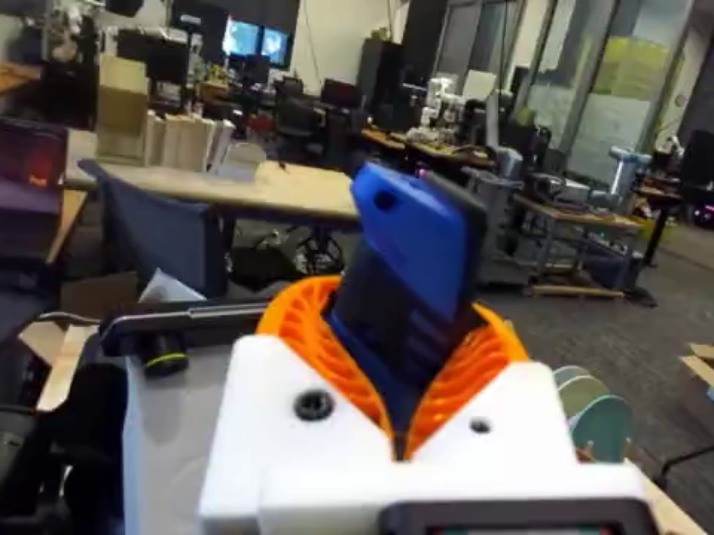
Prompt: Which is nearer in depth, the spot at pixel <500, 274> or the spot at pixel <164, 150>?
A. the spot at pixel <500, 274>
B. the spot at pixel <164, 150>
Response: B

Prompt: How far from the camera would you say the spot at pixel <452, 135> is?
A. 747 centimeters
B. 259 centimeters
C. 440 centimeters
Response: C

Prompt: Compute the norm of the vector from the spot at pixel <452, 135> to the spot at pixel <698, 358>.
A. 241 centimeters
B. 59 centimeters
C. 119 centimeters
Response: A

Prompt: Guess how far the spot at pixel <619, 98> is from the lens.
A. 828 centimeters
B. 533 centimeters
Response: B

Prompt: how far the spot at pixel <619, 98> from the spot at pixel <164, 150>
A. 492 centimeters
B. 843 centimeters
C. 287 centimeters
D. 1443 centimeters
Response: A

